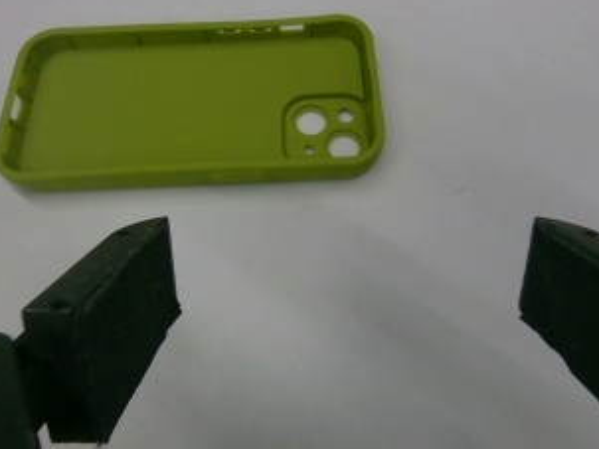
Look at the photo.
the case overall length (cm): 15.4
